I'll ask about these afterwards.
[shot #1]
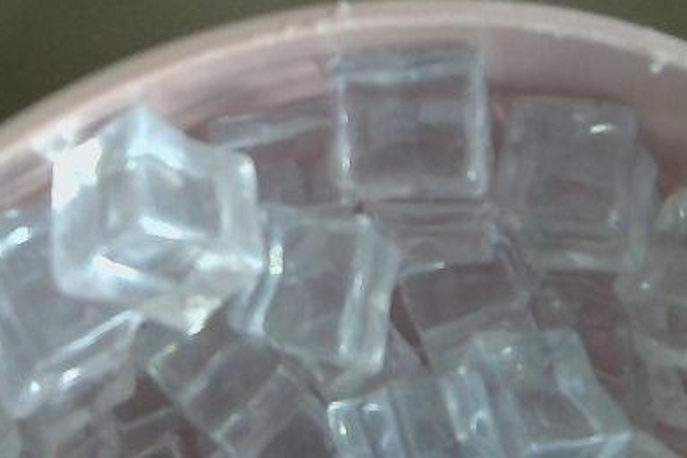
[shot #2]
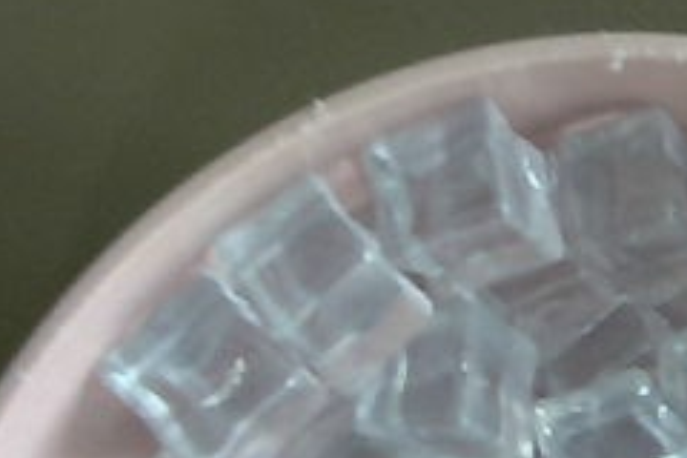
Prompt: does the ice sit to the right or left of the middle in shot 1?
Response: left

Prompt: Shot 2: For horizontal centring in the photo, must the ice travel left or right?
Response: left

